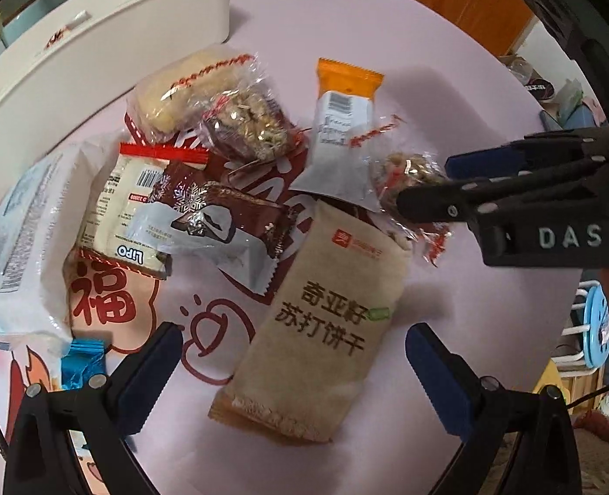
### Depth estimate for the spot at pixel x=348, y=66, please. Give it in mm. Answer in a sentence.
The camera sees the spot at pixel x=348, y=66 at a depth of 176 mm.

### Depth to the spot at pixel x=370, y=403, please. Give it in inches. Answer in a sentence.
The distance from the camera to the spot at pixel x=370, y=403 is 5.0 in.

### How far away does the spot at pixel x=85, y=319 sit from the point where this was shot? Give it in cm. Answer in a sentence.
The spot at pixel x=85, y=319 is at a depth of 11.8 cm.

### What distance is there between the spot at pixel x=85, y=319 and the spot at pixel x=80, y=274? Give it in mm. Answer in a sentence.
The estimated distance from the spot at pixel x=80, y=274 to the spot at pixel x=85, y=319 is 29 mm.

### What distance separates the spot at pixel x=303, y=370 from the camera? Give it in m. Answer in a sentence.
In camera coordinates, the spot at pixel x=303, y=370 has a depth of 0.117 m.

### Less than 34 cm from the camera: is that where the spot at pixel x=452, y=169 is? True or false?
True.

